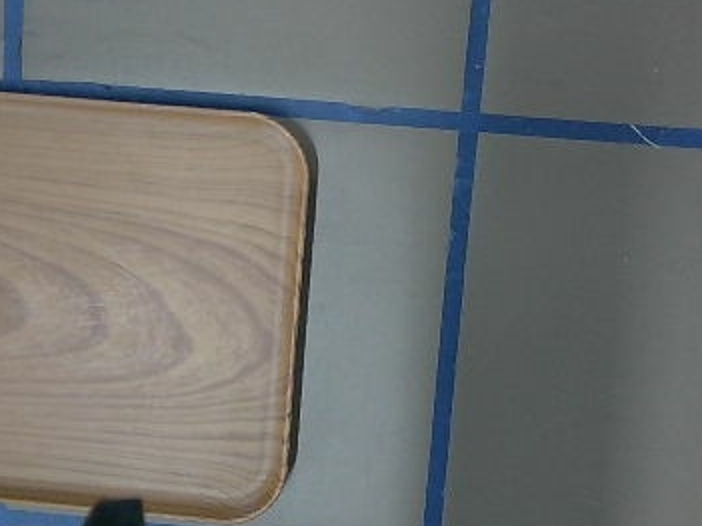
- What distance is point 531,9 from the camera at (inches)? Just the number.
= 18.5
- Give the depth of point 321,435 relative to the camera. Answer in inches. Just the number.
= 20.3
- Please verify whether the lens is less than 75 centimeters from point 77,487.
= yes
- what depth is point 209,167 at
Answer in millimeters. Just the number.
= 490
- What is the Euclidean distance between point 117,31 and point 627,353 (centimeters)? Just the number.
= 32.0
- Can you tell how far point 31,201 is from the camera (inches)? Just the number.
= 19.5
